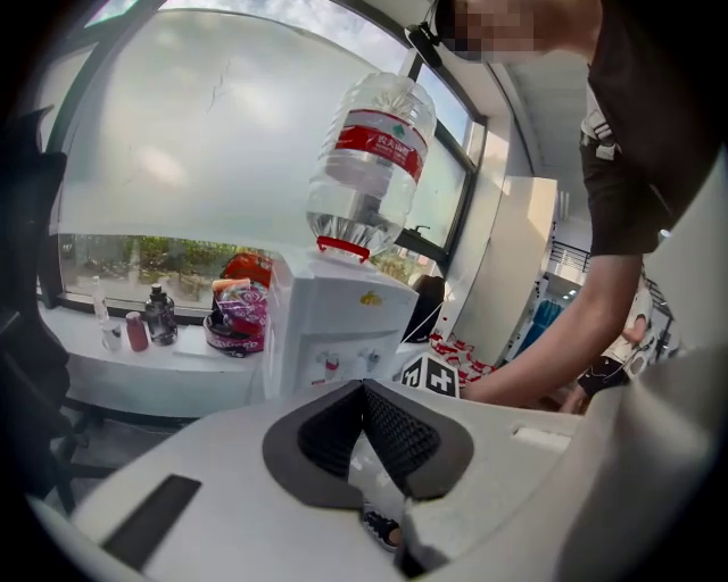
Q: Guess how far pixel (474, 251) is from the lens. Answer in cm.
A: 123.2
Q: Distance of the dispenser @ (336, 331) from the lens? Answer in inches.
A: 11.9
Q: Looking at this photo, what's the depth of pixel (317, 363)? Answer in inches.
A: 13.1
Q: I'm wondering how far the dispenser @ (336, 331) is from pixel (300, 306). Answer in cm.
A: 8.6
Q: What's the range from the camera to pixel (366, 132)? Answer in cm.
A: 25.4
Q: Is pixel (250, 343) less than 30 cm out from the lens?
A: No
